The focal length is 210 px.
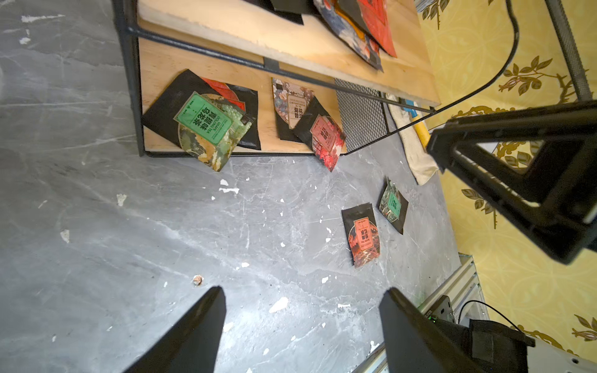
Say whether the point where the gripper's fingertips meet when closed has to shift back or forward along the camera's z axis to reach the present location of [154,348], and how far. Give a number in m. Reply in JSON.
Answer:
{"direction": "back", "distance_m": 0.034}

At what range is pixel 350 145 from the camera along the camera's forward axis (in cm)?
37.5

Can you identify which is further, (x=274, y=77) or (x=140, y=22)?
(x=274, y=77)

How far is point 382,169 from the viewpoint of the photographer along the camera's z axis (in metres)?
0.45

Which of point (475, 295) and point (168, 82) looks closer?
point (168, 82)

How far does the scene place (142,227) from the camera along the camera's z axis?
0.20 meters

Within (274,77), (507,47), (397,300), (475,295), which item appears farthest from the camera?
(475,295)

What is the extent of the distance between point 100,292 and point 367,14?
31.1 cm

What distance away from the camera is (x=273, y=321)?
0.830 feet

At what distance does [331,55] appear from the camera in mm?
144

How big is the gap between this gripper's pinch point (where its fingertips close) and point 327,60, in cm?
13.7

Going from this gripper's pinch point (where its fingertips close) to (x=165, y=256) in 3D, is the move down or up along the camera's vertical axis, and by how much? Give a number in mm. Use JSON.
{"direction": "down", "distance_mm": 20}

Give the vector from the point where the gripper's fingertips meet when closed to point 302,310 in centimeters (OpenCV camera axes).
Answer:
(0.3, 11.1, 18.3)

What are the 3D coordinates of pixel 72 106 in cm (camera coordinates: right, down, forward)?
(-20.8, -6.4, 19.0)

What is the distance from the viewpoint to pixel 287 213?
29.4 centimetres

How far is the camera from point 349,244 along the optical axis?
0.34 metres

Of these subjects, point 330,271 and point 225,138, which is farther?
point 330,271

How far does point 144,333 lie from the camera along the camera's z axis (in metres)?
0.19

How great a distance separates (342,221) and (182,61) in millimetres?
304

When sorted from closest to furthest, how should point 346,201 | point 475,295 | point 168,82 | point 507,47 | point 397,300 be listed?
point 397,300, point 168,82, point 346,201, point 507,47, point 475,295

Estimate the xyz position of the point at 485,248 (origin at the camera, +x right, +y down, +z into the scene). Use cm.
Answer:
(52.4, 17.8, 58.6)

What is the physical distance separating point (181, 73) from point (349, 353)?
41.1 centimetres

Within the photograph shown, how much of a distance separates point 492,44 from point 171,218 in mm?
792

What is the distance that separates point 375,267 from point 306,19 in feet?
1.20

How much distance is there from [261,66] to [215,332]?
127 millimetres

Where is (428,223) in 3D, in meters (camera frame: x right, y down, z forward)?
(0.316, 0.098, 0.511)

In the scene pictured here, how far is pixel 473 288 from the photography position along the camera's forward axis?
0.57 m
